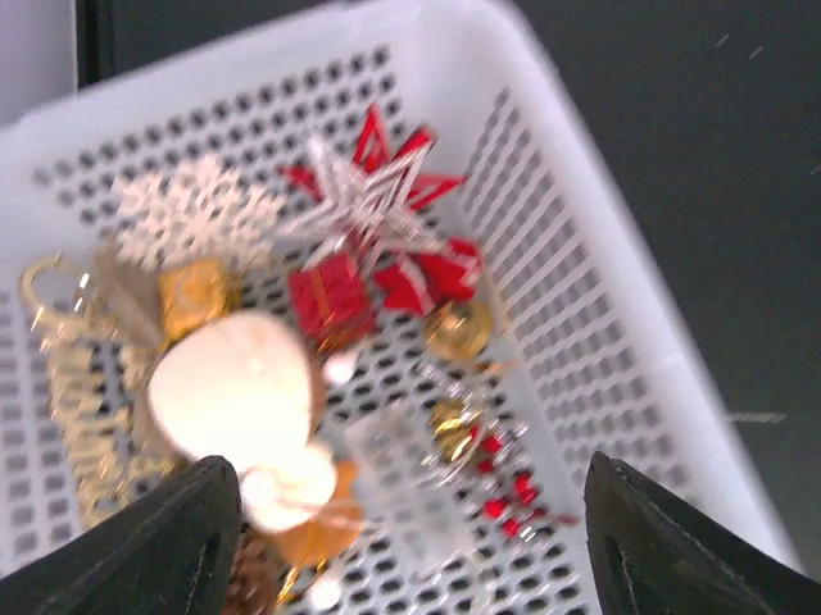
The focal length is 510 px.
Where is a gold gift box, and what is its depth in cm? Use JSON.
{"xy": [195, 295], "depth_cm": 25.1}
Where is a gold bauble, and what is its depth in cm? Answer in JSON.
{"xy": [458, 329], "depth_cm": 24.3}
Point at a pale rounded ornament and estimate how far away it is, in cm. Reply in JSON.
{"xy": [237, 391], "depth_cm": 23.9}
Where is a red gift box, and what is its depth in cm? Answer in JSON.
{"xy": [330, 297], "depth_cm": 24.2}
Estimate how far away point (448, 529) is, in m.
0.246
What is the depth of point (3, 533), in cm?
18.9
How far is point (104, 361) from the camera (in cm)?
24.6
